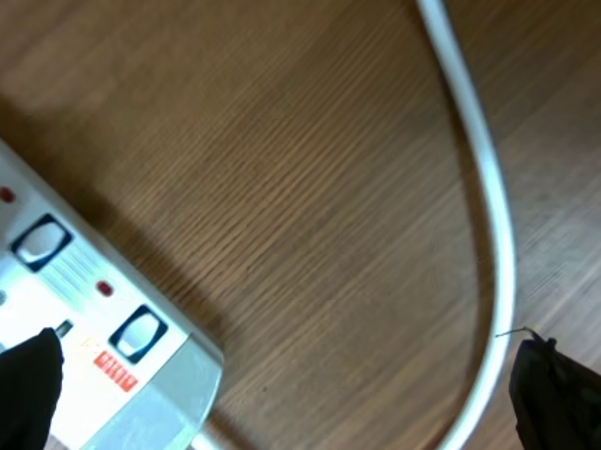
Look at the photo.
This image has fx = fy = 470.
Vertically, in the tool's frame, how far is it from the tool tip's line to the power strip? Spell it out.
Seven centimetres down
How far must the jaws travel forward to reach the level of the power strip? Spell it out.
Seven centimetres
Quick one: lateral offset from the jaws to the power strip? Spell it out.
Six centimetres left
